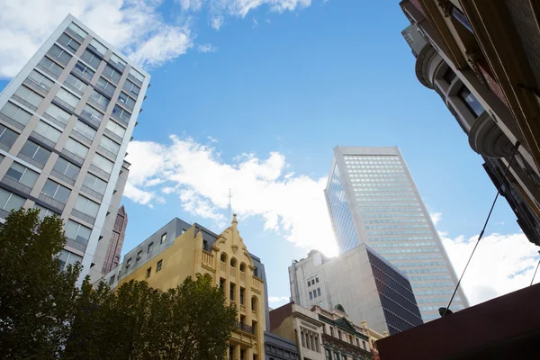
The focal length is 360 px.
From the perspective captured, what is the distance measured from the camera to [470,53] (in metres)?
13.5

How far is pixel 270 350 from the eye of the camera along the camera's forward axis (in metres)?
34.8

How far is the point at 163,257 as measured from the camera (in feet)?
121

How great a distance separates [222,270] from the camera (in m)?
35.4

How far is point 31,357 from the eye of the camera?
1384cm

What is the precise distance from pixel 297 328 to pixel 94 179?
27.9 metres

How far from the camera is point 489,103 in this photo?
15.4 meters

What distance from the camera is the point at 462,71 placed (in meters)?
17.0

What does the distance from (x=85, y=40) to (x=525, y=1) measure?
184 feet

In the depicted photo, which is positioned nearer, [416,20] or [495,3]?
[495,3]

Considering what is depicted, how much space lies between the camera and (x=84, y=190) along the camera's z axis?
37.9 meters

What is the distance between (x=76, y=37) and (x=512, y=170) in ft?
176

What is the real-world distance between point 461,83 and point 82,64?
46495mm

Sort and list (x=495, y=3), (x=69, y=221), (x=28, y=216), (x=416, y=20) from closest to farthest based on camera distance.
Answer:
1. (x=495, y=3)
2. (x=28, y=216)
3. (x=416, y=20)
4. (x=69, y=221)

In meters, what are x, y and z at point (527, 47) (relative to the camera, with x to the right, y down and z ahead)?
(5.19, -2.67, 7.23)

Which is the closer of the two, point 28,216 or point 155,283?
point 28,216

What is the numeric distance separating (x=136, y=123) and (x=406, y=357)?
5023 centimetres

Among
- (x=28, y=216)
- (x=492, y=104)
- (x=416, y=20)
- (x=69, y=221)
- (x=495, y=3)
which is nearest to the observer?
(x=495, y=3)

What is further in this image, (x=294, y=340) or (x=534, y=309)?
(x=294, y=340)

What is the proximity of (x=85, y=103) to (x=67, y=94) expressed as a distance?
232 centimetres

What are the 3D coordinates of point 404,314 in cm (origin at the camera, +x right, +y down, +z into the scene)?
(2973, 2973, 7931)

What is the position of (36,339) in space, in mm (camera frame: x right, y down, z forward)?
(-9592, 6561, 14742)

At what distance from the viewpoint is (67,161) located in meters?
38.1
